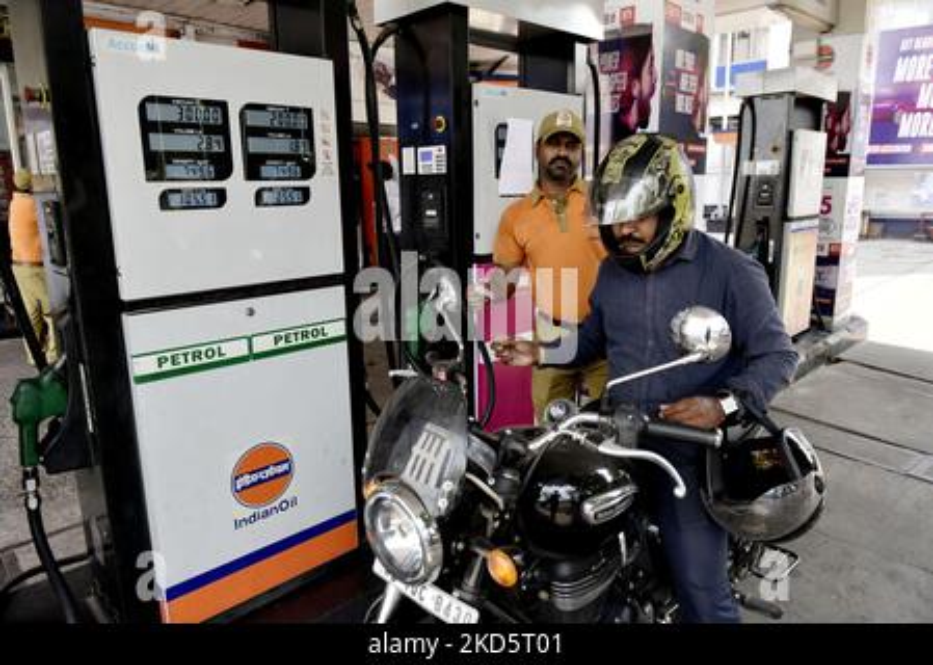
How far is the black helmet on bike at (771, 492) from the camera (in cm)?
158.5
